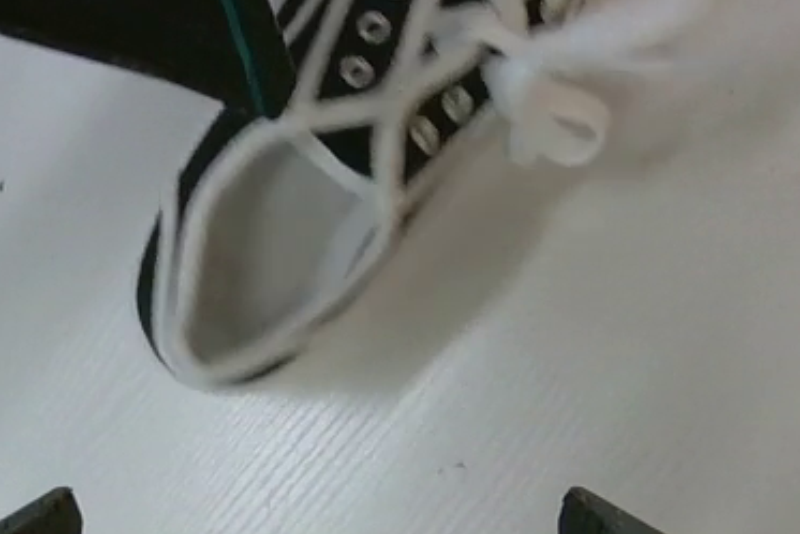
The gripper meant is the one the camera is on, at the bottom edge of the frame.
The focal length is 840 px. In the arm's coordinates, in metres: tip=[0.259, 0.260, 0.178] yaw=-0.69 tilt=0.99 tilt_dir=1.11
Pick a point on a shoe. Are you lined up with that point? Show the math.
Shoe: pixel (427, 24)
Spot straight below the gripper: (468, 484)
Error right in the image ≈ 0.002 m
Error up in the image ≈ 0.140 m
Image right, in the arm's axes = (cos(yaw), sin(yaw)) = (cos(-0.69), sin(-0.69)) = (0.771, -0.637)
Image up, in the arm's axes = (-sin(yaw), cos(yaw)) = (0.637, 0.771)
Move = error right × image right + error up × image up = 0.002 × (0.771, -0.637) + 0.140 × (0.637, 0.771) = (0.091, 0.107) m
Goal = tip + move = (0.259, 0.260) + (0.091, 0.107) = (0.350, 0.367) m
Distance to move = √(0.091² + 0.107²) = 0.140 m
Lined up (within 0.02 m)? 0.140 ≥ 0.02, so no
